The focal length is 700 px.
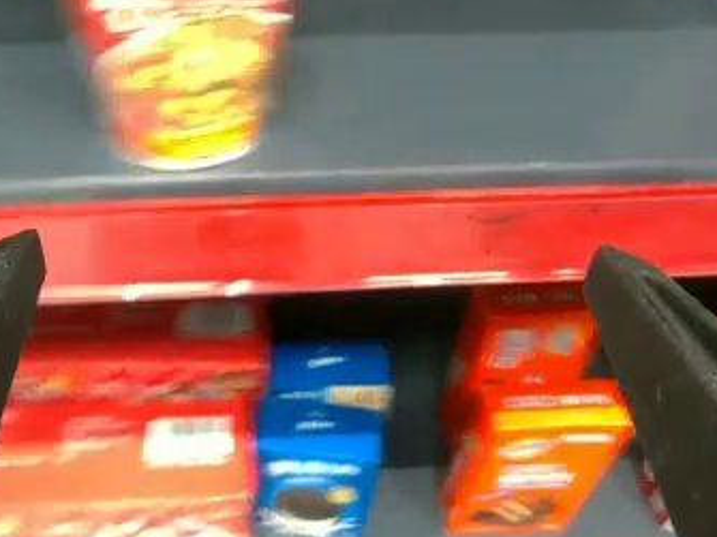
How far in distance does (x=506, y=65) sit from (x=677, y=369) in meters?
0.30

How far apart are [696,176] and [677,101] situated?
0.06m

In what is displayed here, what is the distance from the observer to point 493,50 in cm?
38.7

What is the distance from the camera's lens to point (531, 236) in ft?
1.03

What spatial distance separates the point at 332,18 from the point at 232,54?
0.471 ft

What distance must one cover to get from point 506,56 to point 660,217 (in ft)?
0.39

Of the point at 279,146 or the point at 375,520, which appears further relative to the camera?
the point at 375,520

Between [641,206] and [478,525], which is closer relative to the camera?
[641,206]

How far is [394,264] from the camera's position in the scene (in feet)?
1.00

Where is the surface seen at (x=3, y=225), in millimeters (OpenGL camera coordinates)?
(-145, 18, -272)

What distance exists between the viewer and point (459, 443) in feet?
1.94

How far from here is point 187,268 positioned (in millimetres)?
288

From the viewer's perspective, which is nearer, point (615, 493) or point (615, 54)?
point (615, 54)

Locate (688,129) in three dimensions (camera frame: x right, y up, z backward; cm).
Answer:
(14.8, 6.3, -34.9)

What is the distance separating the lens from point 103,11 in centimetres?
24.1

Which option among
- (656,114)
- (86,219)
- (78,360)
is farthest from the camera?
(78,360)

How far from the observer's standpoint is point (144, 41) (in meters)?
0.25

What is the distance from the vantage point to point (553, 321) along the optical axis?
0.58m

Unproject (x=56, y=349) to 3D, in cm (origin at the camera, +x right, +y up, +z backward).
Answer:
(-24.1, -6.4, -53.7)

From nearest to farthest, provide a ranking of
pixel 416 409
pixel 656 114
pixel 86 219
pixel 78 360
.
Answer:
pixel 86 219
pixel 656 114
pixel 78 360
pixel 416 409

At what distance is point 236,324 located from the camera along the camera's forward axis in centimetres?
57.7

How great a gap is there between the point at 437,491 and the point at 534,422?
0.16 metres
